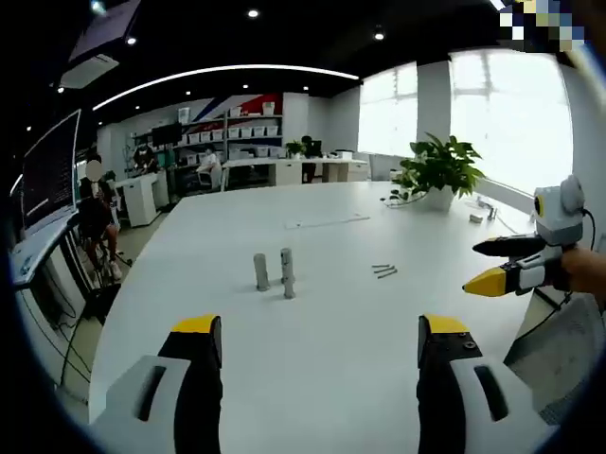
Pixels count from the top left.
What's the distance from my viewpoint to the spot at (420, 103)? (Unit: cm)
238 cm
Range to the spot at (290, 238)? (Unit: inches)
20 in
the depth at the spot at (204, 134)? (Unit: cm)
421 cm
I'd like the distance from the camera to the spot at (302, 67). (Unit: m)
3.08 m
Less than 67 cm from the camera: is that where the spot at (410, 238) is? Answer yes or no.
Yes
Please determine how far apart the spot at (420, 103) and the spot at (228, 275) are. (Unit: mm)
3437 mm
